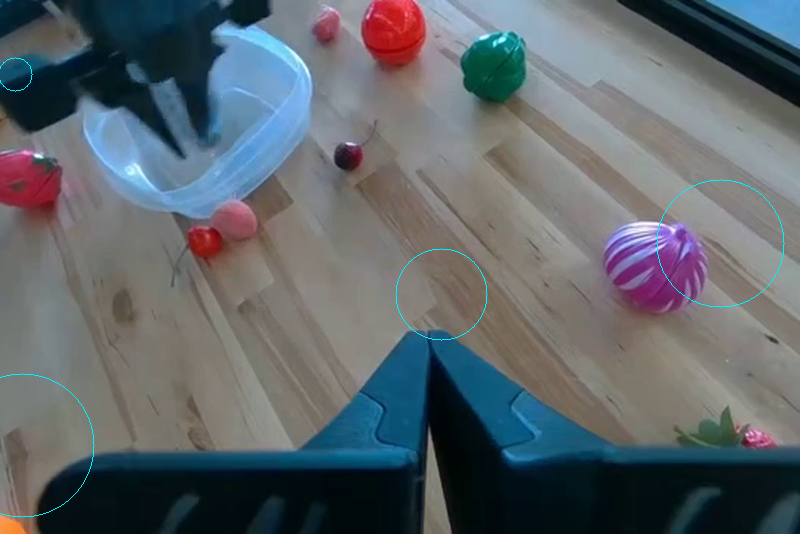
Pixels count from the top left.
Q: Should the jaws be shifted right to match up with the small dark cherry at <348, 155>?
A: no
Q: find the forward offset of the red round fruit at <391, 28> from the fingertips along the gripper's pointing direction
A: approximately 14.2 inches
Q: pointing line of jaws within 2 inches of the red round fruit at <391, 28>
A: no
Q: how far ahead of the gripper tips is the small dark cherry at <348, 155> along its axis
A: approximately 11.6 inches
